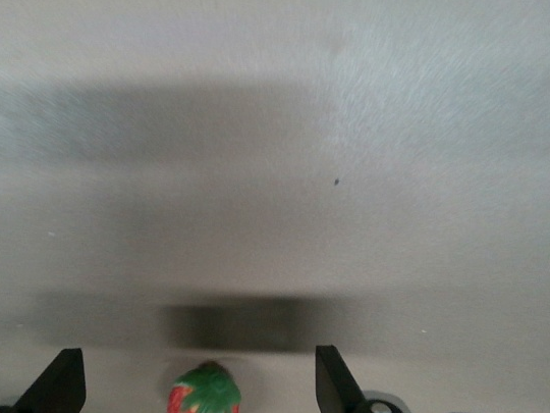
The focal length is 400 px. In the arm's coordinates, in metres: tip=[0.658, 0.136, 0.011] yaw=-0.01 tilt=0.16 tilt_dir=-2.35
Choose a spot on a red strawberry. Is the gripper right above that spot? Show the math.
Red strawberry: pixel (205, 396)
Going straight down, the gripper lands at: (206, 334)
Gap right in the picture ≈ 0.002 m
Gap up in the picture ≈ -0.019 m
Picture right, in the arm's axes = (cos(yaw), sin(yaw)) = (cos(-0.01), sin(-0.01)) = (1.000, -0.010)
Picture up, in the arm's axes = (-sin(yaw), cos(yaw)) = (0.010, 1.000)
Move = gap right · picture right + gap up · picture up = 0.002 · (1.000, -0.010) + (-0.019) · (0.010, 1.000) = (0.002, -0.019) m
Target = tip + move = (0.658, 0.136) + (0.002, -0.019) = (0.660, 0.117) m
Distance to move = √(0.002² + (-0.019)²) = 0.019 m
Lined up (within 0.02 m)? 0.019 < 0.02, so yes
